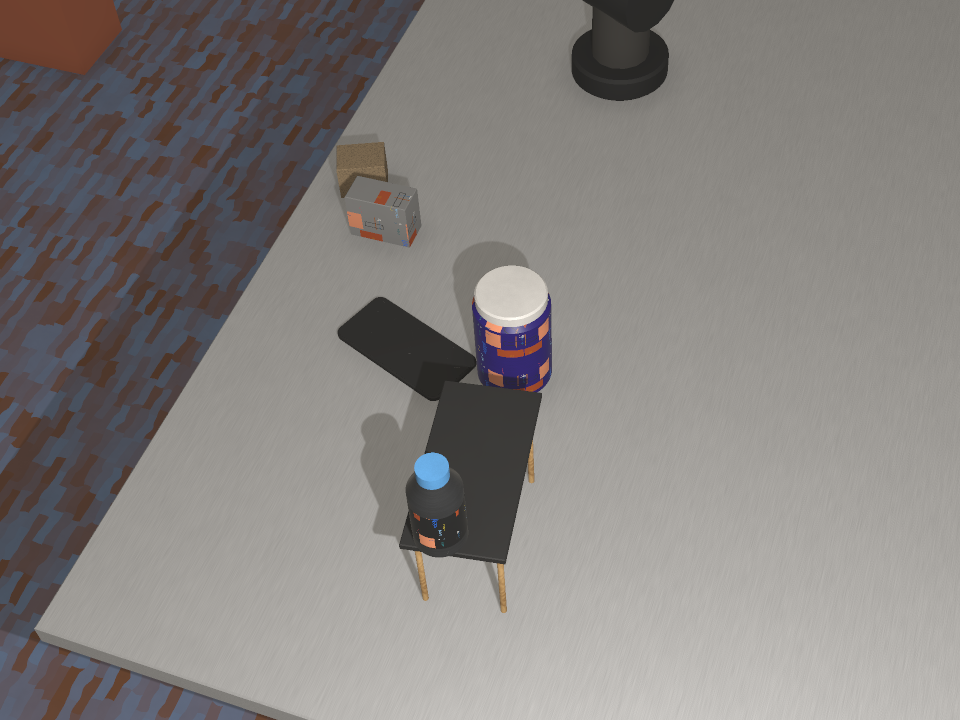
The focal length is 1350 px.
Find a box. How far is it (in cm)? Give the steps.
Position in the image: (360, 163)
Endpoints: (336, 171), (386, 165)
Span in pixels = sqrt((386 - 336)^2 + (171 - 165)^2) = 50 px
Physical span: about 6.3 cm
Depth = focal length * physical span / span in pixels = 1350 * 6.3 / 50 = 170.1 cm
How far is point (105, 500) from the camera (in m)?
2.26
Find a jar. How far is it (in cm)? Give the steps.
Position in the image: (513, 329)
Endpoints: (474, 328), (551, 328)
Span in pixels = 551 - 474 = 77 px
Physical span: about 8.2 cm
Depth = focal length * physical span / span in pixels = 1350 * 8.2 / 77 = 143.8 cm
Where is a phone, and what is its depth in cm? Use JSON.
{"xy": [406, 347], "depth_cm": 155.2}
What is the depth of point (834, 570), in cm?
135.1
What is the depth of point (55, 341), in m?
2.49
